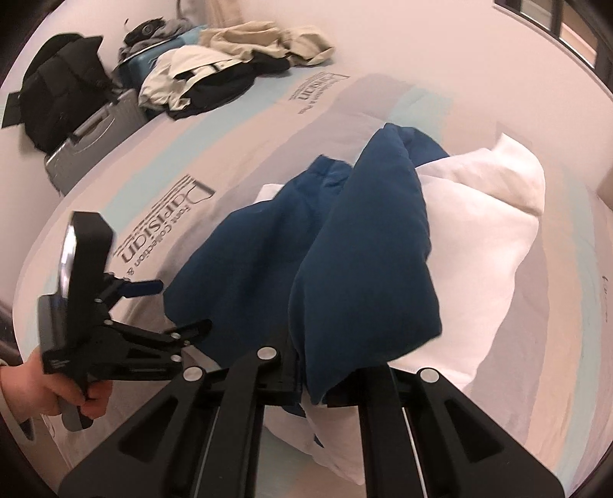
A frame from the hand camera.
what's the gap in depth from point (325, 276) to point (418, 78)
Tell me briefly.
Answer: Something like 48.5 cm.
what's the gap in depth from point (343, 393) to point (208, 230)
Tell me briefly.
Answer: Something like 26.0 cm.
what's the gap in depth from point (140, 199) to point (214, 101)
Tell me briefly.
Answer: Something like 17.2 cm.
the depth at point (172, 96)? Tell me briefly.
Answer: Depth: 52.5 cm.
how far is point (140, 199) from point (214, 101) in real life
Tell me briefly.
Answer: I'd say 37.8 cm.
